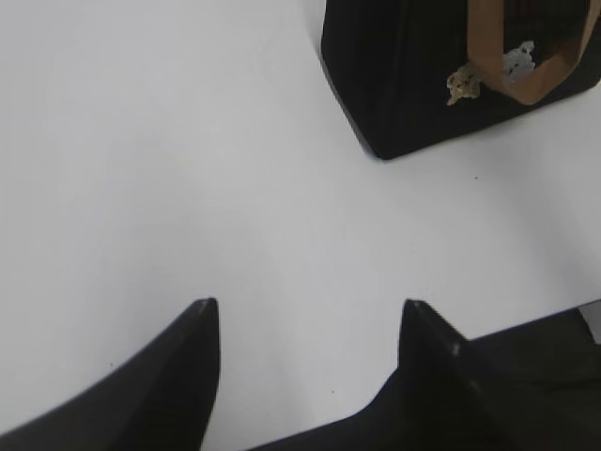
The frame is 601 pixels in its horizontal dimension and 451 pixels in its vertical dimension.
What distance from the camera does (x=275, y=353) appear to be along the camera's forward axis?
313mm

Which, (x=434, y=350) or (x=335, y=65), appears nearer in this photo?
(x=434, y=350)

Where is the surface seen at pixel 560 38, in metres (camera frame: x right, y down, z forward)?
(0.180, -0.122, 0.326)

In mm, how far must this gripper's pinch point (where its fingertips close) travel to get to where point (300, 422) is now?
204

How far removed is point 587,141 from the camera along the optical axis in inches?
15.66

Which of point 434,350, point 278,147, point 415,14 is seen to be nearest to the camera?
point 434,350

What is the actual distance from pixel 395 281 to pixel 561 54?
203mm

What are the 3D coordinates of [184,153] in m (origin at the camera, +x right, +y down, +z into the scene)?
(-0.099, -0.049, 0.385)

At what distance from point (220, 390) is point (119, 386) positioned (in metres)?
0.24

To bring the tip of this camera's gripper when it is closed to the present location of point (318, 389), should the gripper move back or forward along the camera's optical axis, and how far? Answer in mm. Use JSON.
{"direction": "forward", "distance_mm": 184}

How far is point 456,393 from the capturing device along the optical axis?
0.08 meters

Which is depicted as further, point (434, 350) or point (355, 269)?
point (355, 269)

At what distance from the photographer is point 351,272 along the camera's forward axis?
34.1 cm

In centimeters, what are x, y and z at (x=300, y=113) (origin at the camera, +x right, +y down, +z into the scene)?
(-0.3, -8.7, 40.6)

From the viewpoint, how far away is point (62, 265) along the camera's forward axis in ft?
1.11

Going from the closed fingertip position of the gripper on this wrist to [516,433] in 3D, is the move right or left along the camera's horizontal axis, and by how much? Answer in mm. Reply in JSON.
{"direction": "right", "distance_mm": 28}

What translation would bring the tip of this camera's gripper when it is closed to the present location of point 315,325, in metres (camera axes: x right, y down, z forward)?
(0.007, 0.047, 0.203)

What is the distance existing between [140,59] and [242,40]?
0.317 ft

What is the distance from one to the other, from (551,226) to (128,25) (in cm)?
41.9

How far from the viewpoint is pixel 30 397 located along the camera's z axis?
11.72 inches

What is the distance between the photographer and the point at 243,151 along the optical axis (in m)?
0.39

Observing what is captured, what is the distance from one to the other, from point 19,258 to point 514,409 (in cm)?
36.1

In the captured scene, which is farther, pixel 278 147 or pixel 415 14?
pixel 278 147

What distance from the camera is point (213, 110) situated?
406mm

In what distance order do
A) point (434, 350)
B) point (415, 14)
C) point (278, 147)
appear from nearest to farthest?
point (434, 350), point (415, 14), point (278, 147)

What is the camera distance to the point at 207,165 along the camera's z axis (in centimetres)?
38.0

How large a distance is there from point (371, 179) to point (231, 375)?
183mm
